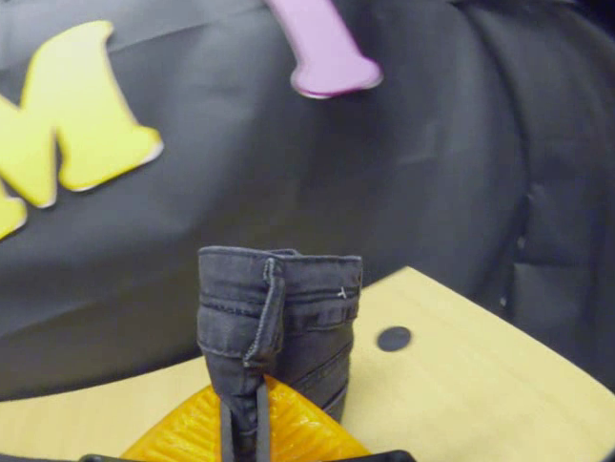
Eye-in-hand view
camera-to-point at (198, 149) distance = 38.6 cm
the point at (243, 170) camera depth = 41.5 cm
farther one between the point at (336, 100) and the point at (56, 159) = the point at (336, 100)
the point at (81, 211) distance from lens = 33.3 cm
